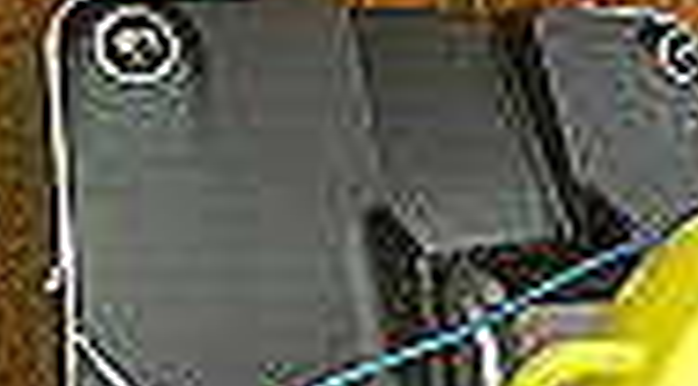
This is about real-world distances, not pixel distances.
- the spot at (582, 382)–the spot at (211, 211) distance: 37 cm
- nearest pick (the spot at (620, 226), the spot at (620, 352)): The spot at (620, 352)
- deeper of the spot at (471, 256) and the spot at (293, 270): The spot at (471, 256)
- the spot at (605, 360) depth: 14 cm
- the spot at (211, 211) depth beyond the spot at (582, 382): 34 cm
